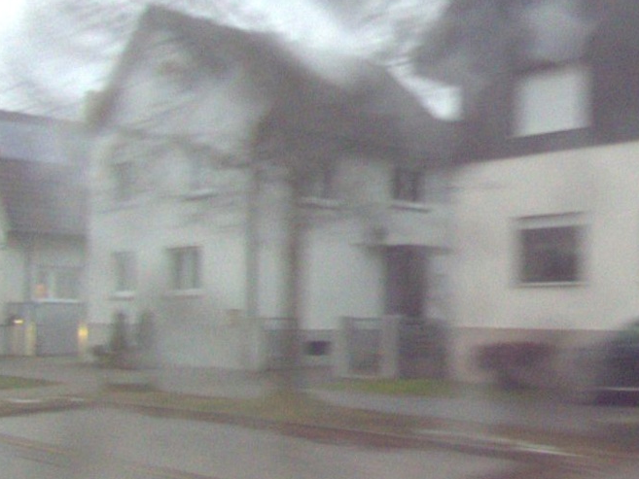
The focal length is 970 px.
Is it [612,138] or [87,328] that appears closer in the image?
[612,138]

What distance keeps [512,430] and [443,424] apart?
1312 mm

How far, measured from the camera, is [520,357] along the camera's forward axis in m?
16.7

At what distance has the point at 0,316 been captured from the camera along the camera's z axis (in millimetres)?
37922

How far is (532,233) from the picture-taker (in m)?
18.5

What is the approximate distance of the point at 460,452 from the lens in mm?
10604

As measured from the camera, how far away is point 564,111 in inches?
711

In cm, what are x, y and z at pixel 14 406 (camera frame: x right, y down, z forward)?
(-554, 306, 1955)

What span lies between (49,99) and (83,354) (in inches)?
811

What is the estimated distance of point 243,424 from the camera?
545 inches

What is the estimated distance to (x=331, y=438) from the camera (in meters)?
12.3

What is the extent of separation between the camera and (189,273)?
28476 mm

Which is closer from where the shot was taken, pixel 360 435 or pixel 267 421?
pixel 360 435

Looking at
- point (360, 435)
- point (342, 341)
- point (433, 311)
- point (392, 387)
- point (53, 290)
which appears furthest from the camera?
point (53, 290)

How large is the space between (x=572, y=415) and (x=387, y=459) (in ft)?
15.2

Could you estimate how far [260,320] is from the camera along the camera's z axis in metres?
26.2

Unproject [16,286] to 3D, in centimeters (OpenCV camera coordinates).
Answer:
(-1067, 172, 3825)

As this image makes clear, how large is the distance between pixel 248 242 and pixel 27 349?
43.4ft

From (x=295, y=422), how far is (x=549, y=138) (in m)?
8.01

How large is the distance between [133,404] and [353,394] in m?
4.19

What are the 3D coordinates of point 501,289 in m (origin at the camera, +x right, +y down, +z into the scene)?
(3.57, 0.94, 18.93)

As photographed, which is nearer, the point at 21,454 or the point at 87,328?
the point at 21,454

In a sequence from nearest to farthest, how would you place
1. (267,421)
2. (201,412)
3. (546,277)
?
(267,421) < (201,412) < (546,277)
